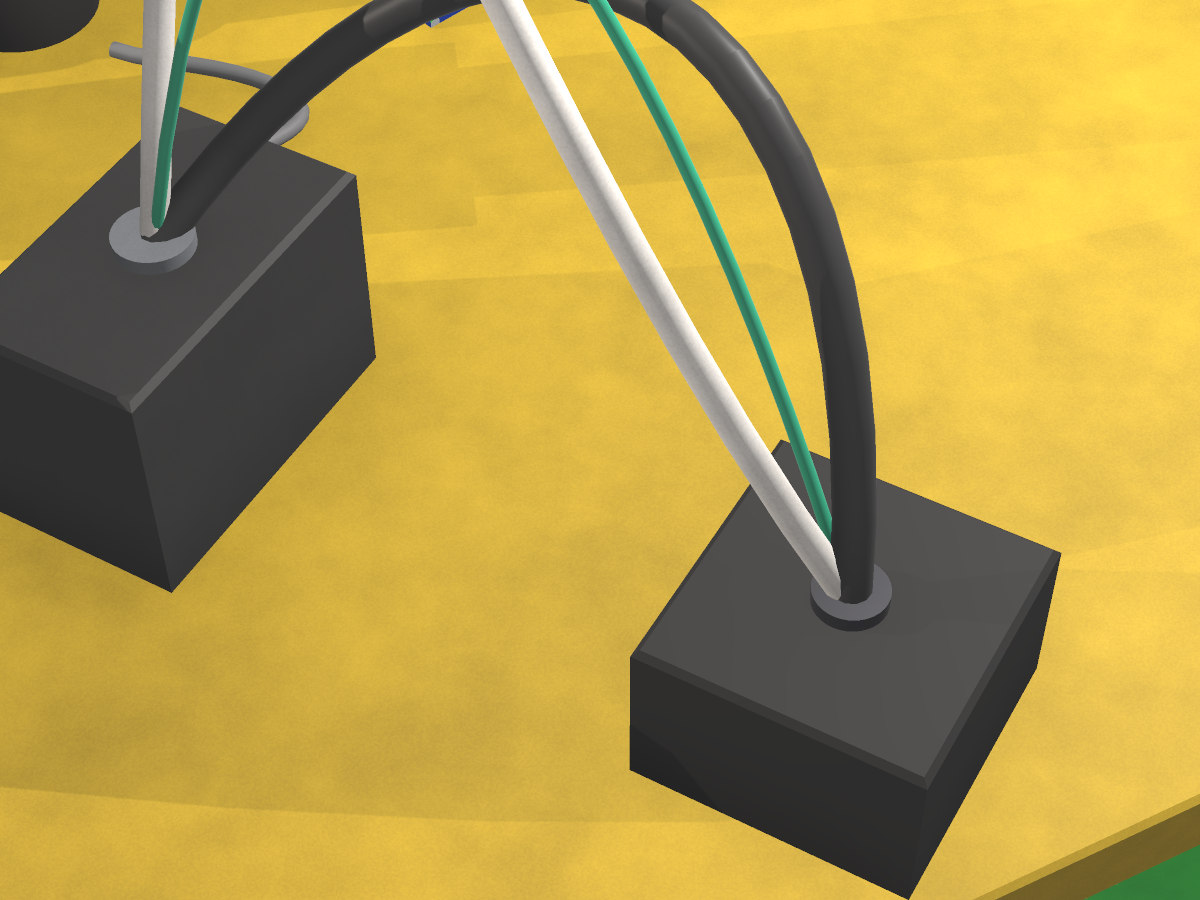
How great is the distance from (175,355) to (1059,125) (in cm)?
36.9

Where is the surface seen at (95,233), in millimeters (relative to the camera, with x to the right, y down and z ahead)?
(-155, -67, 743)

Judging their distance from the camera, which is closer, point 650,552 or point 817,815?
point 817,815

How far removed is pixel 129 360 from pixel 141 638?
0.309ft

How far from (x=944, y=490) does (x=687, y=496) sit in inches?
3.30

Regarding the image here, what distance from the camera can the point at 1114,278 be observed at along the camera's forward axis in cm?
85.2

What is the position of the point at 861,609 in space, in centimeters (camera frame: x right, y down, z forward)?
(7.3, 4.4, 67.2)

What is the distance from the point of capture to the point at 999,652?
26.35 inches

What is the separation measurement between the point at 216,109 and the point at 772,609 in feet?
1.156

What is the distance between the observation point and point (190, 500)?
746 millimetres

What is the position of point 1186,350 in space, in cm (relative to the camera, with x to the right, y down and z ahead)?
(20.1, -3.4, 82.8)

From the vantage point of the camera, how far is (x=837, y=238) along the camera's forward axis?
615 mm

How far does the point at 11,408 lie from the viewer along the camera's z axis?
73.0 centimetres

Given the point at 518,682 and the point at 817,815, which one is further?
the point at 518,682

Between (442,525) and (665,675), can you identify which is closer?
(665,675)

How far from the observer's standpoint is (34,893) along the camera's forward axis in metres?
0.688

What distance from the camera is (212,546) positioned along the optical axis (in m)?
0.773

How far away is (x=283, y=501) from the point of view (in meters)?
0.785

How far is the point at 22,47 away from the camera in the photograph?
3.076 feet

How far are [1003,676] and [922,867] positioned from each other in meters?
0.059

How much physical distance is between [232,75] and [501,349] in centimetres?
17.8
